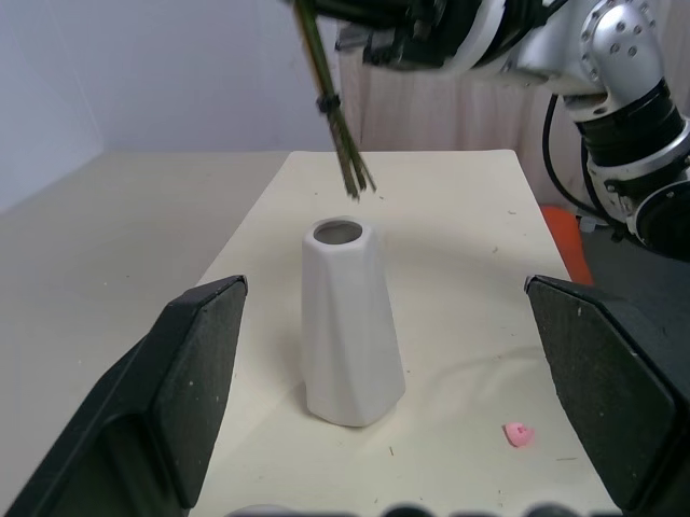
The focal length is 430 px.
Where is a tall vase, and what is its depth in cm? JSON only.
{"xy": [350, 354], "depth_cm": 27.6}
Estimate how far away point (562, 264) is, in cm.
43.8
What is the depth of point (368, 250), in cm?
25.7
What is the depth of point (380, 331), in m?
0.29
